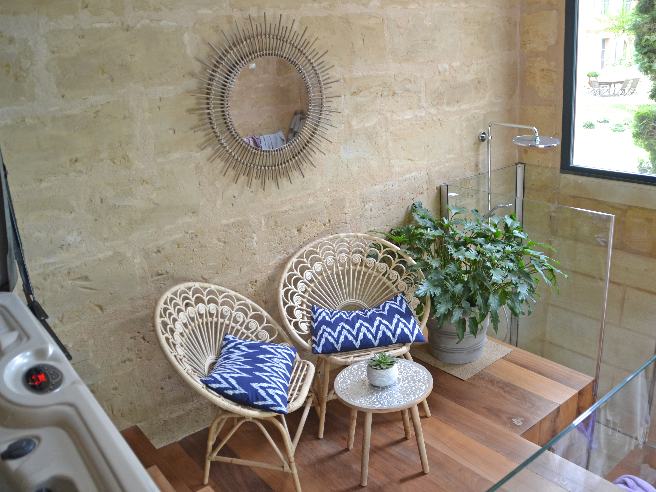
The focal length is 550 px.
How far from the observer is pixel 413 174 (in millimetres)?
3117

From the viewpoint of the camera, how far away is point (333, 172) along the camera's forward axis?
9.09 feet

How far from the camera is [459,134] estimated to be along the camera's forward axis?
3278 mm

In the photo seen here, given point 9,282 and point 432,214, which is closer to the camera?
point 9,282

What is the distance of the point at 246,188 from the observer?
2480 millimetres

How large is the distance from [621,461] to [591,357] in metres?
1.72

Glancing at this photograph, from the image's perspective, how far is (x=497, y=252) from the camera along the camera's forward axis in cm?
256

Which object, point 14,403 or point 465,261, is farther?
point 465,261

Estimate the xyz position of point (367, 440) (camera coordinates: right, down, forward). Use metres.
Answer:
(0.15, 0.75, 2.12)

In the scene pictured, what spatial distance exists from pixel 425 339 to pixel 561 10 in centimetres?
212

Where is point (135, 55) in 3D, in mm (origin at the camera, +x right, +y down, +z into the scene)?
(-734, -726, 2095)

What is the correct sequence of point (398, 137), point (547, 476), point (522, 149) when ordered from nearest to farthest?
point (547, 476) → point (398, 137) → point (522, 149)

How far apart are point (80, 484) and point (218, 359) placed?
142 centimetres

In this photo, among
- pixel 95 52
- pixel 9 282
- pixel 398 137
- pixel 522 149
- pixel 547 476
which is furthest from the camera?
pixel 522 149

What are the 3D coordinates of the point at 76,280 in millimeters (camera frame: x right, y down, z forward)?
(-968, 133, 2115)

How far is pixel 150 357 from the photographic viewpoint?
2361 mm

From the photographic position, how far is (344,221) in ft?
9.44

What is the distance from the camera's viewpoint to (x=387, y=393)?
2144 mm

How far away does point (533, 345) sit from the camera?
302 cm

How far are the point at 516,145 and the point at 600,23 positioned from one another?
0.87 metres

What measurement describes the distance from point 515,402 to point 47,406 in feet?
7.02

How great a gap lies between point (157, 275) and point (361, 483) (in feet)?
3.89
